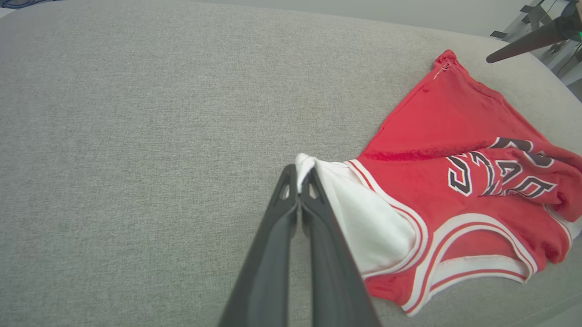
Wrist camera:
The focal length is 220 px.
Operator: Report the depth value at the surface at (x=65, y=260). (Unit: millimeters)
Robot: 155 millimeters
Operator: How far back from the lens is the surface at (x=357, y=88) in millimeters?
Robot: 281 millimeters
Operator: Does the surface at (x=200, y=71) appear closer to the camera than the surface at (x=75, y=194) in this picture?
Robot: No
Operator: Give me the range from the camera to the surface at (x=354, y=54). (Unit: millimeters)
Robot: 320 millimeters
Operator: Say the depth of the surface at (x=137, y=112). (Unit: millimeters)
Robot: 215 millimeters
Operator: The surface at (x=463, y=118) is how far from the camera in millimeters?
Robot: 287 millimeters
